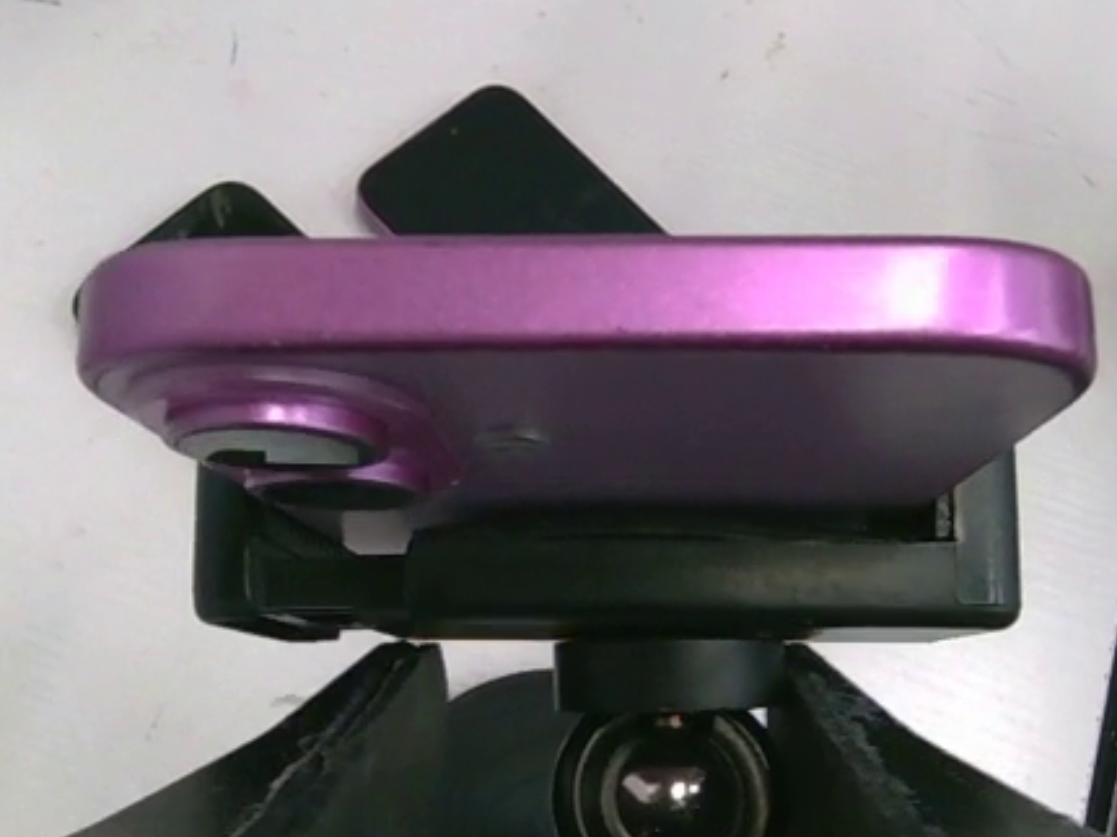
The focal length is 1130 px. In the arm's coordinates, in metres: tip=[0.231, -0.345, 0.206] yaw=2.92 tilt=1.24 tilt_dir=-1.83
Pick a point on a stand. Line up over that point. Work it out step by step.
Stand: at (638, 579)
Where the gripper would land: (599, 672)
Gap right in the picture: about 0.000 m
Gap up in the picture: about 0.001 m
Picture right, in the arm's axes = (cos(yaw), sin(yaw)) = (cos(2.92), sin(2.92)) = (-0.976, 0.220)
Picture up, in the arm's axes = (-sin(yaw), cos(yaw)) = (-0.220, -0.976)
Move = gap right * picture right + gap up * picture up = 0.000 * (-0.976, 0.220) + 0.001 * (-0.220, -0.976) = (0.000, -0.001) m
Goal = tip + move = (0.231, -0.345) + (0.000, -0.001) = (0.231, -0.346) m
Length of the move = sqrt(0.000^2 + (-0.001)^2) = 0.001 m
Lined up before the move (within 0.02 m)? 0.001 < 0.02, so yes
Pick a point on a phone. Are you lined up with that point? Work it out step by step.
Phone: at (587, 353)
Where the gripper would land: (599, 672)
Gap right in the picture: about -0.009 m
Gap up in the picture: about 0.004 m
Picture right, in the arm's axes = (cos(yaw), sin(yaw)) = (cos(2.92), sin(2.92)) = (-0.976, 0.220)
Picture up, in the arm's axes = (-sin(yaw), cos(yaw)) = (-0.220, -0.976)
Move = gap right * picture right + gap up * picture up = -0.009 * (-0.976, 0.220) + 0.004 * (-0.220, -0.976) = (0.008, -0.006) m
Goal = tip + move = (0.231, -0.345) + (0.008, -0.006) = (0.239, -0.351) m
Length of the move = sqrt(0.008^2 + (-0.006)^2) = 0.010 m
Lined up (within 0.02 m)? 0.010 < 0.02, so yes
